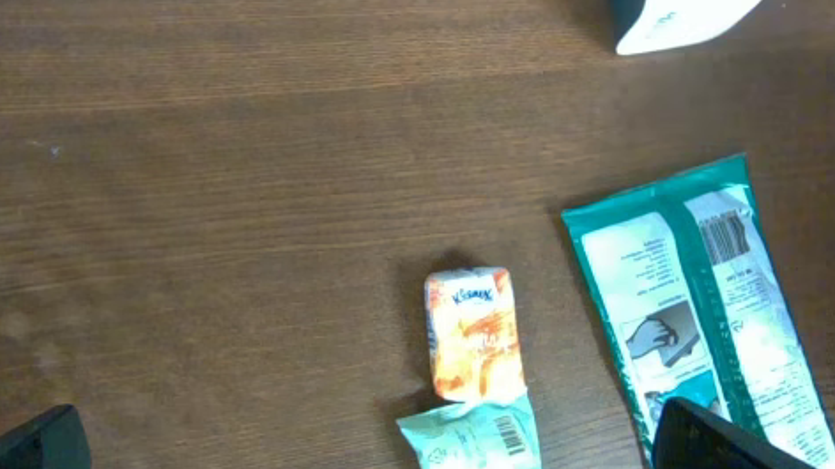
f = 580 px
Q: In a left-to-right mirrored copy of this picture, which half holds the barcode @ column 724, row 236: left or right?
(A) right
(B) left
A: (B)
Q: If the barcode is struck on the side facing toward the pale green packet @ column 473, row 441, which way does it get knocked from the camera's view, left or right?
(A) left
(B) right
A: (B)
